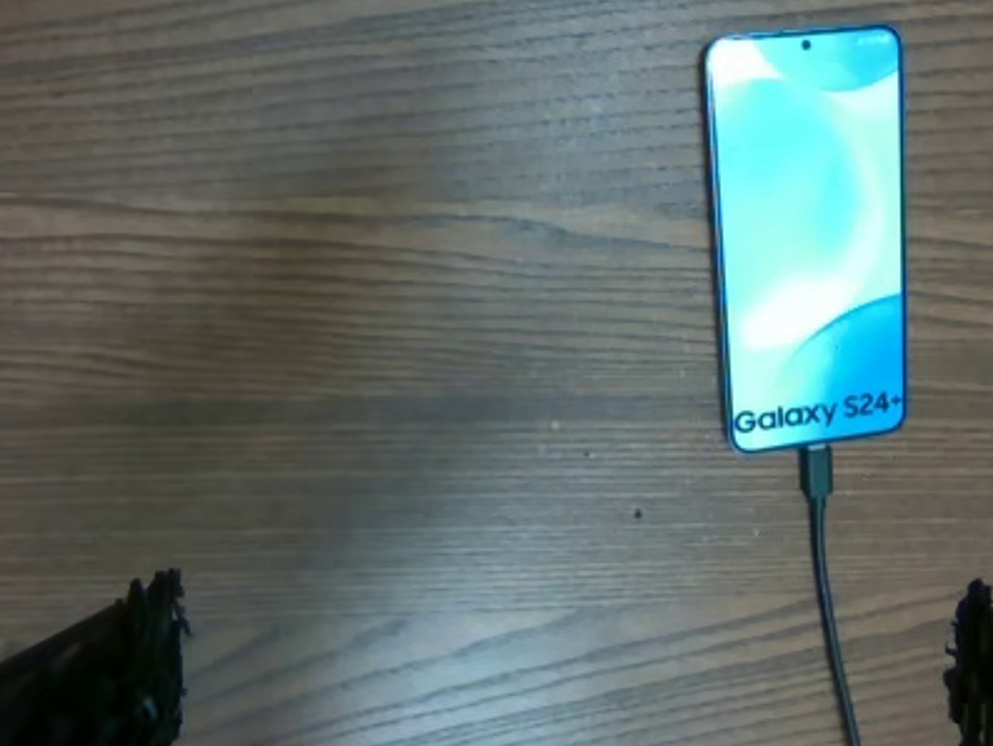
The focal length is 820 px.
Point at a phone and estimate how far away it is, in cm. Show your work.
Pixel: (804, 86)
Edges: (801, 30), (825, 442)
Size in pixels = sqrt((825 - 801)^2 + (442 - 30)^2) = 413 px
Actual size: about 15.7 cm
Distance = focal length * actual size / size in pixels = 820 * 15.7 / 413 = 31.2 cm
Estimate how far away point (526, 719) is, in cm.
34.3
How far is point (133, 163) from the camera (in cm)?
27.7
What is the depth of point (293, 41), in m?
0.276
